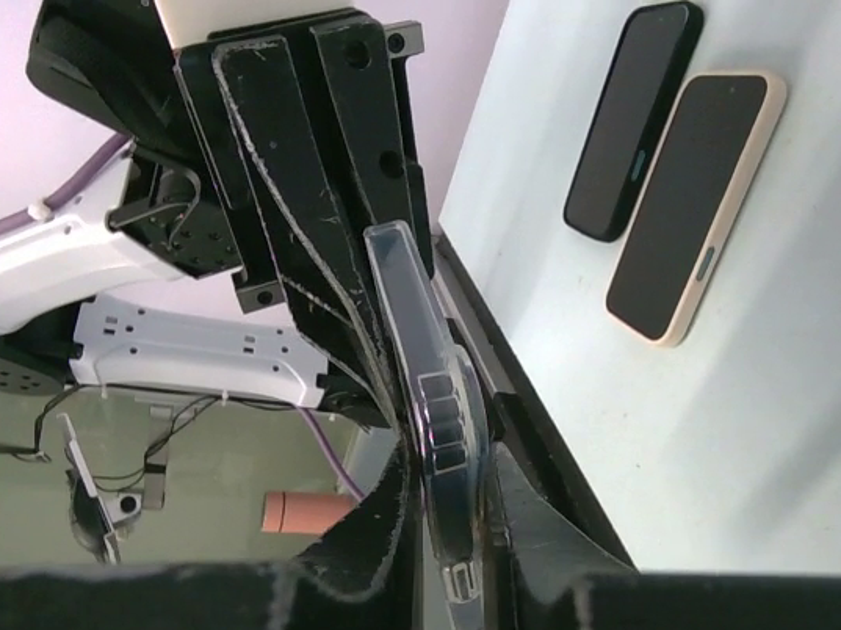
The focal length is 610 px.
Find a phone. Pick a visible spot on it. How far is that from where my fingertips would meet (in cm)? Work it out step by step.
Where the fingertips would meet: pixel (457, 449), depth: about 14.9 cm
Phone: pixel (725, 116), depth: about 32.2 cm
Forward = object depth - fingertip depth = 32.2 - 14.9 = 17.3 cm
Right of the fingertips: about 14.1 cm
Down from the fingertips: about -15.7 cm
Distance = sqrt(forward^2 + right^2 + down^2) = sqrt(17.3^2 + 14.1^2 + (-15.7)^2) = 27.3 cm
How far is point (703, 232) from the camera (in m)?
0.33
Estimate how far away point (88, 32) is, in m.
0.22
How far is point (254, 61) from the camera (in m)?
0.17
